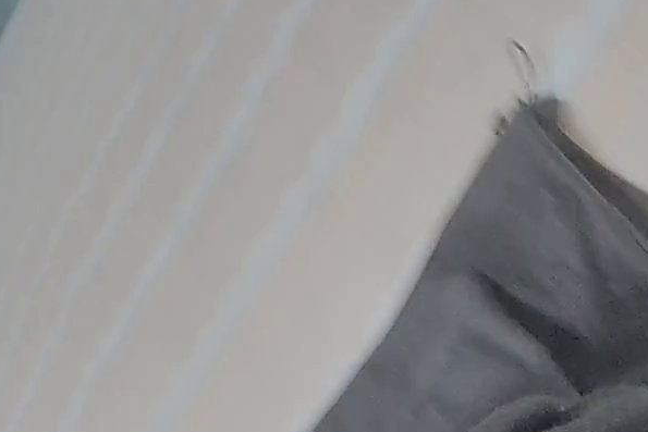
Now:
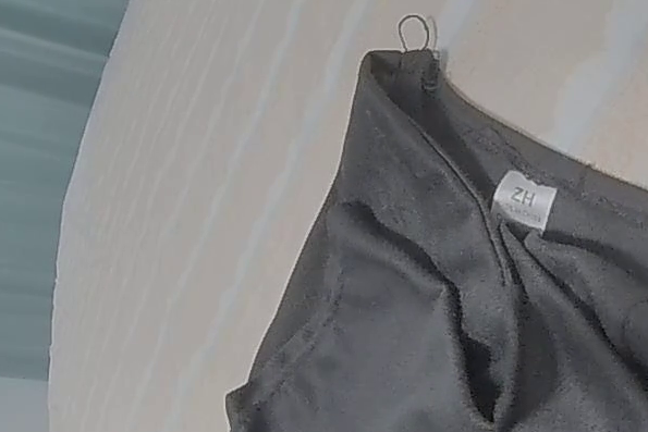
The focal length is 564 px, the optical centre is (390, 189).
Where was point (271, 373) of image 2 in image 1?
out of view
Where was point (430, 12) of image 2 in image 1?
[536, 48]
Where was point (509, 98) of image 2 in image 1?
out of view
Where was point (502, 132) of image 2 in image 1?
out of view
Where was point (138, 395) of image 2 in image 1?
out of view
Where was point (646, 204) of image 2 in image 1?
out of view
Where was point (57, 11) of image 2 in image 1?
out of view
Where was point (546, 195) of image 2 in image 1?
out of view
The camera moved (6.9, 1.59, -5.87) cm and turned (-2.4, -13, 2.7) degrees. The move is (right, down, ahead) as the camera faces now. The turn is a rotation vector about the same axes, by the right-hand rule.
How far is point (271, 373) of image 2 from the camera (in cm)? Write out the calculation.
In image 1: out of view, so can't triangulate
Depth ≈ 24.9 cm
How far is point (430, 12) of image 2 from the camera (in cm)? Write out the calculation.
In image 1: (536, 48)
Lens distortion: small
Corrected for the turn = (536, 48) rotated by (2.4, 13, -2.7) degrees = (678, -2)
Disparity in x = 678 − 430 = 248 px
Pixels from centre = 678 − 390 = 288 px
Depth = (focal length × move right − pixels from centre × move ahead) ÷ disparity = (564 × 6.9 − 288 × (-5.87)) ÷ 248 = (3891.6 − (-1690.56)) ÷ 248 = 5582.16 ÷ 248 = 22.5 cm
